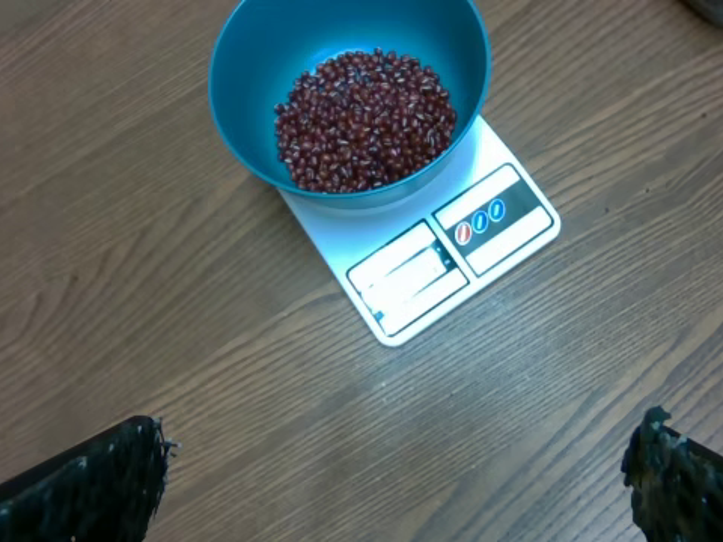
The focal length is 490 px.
The distance from the camera to the spot at x=499, y=268 is 33.3 cm.
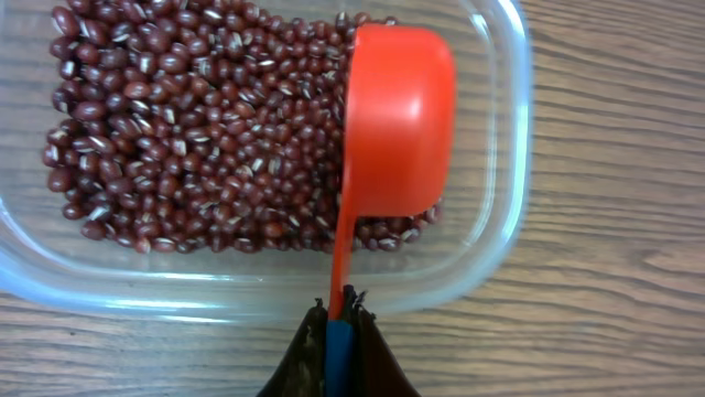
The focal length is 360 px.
The distance from the camera to the spot at x=615, y=104 is 20.6 cm.
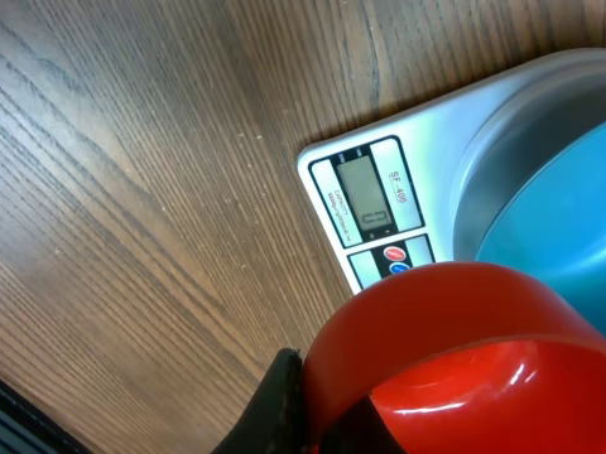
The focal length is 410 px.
The distance from the camera to the spot at x=158, y=39 is 21.9 cm.
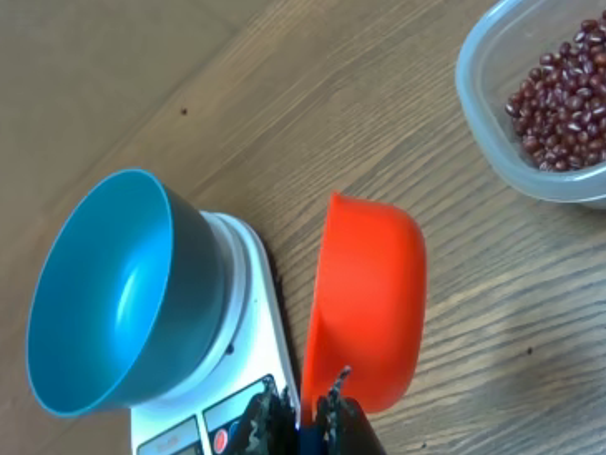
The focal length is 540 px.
The distance from the camera to the spot at x=175, y=454 is 38.1 cm.
